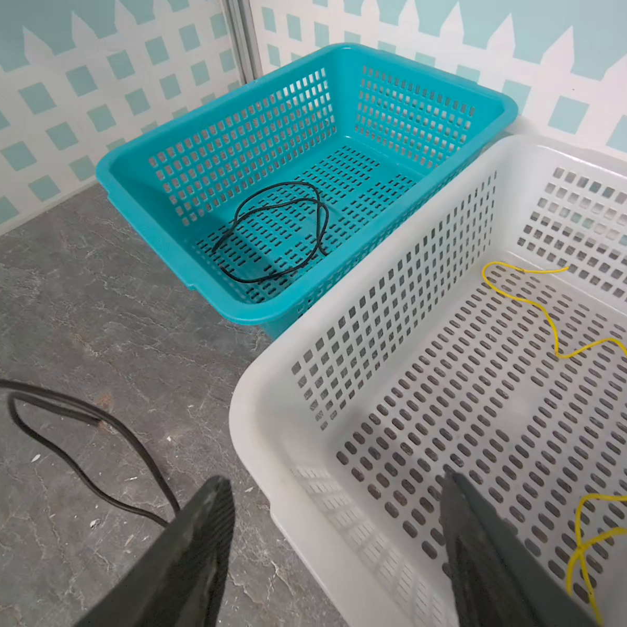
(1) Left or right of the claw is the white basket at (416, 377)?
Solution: right
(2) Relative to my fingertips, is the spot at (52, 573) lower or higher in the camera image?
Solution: lower
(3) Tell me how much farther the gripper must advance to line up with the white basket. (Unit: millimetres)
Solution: 177
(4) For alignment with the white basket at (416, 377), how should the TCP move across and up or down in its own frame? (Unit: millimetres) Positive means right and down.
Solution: [71, 103]
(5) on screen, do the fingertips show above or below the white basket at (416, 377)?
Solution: below
